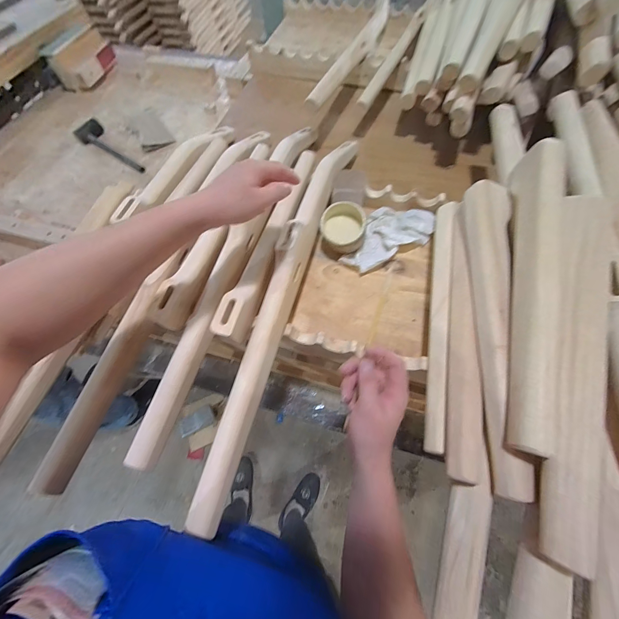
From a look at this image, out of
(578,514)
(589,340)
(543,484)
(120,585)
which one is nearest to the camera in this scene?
(120,585)

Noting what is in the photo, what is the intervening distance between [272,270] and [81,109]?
4.327ft

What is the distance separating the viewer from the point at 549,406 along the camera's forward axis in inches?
10.43

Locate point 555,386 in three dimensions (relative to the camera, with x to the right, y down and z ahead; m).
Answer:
(0.243, 0.076, 0.276)

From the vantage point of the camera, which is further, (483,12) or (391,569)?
(483,12)

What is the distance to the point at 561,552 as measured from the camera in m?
0.23

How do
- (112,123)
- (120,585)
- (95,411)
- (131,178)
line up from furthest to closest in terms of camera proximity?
(112,123) → (131,178) → (95,411) → (120,585)

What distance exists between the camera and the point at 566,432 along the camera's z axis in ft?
0.86

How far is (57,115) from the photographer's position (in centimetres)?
111.0

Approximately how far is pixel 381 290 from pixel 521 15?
623 millimetres

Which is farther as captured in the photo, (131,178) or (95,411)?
(131,178)

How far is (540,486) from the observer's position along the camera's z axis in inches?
10.43

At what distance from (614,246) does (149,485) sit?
1.66m

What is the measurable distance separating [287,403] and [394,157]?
64.4cm

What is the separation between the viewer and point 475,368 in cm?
33.6

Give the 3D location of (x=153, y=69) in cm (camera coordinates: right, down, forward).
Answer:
(-63.9, -98.7, 114.7)

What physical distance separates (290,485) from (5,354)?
1.20 metres

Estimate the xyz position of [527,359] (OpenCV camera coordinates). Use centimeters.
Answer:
(22.8, 5.2, 29.1)

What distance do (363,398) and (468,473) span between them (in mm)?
128

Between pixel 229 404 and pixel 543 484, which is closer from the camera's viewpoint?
pixel 543 484

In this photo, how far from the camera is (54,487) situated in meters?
0.34

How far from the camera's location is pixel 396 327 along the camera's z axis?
469 millimetres

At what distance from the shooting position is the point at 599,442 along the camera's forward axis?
0.823 feet
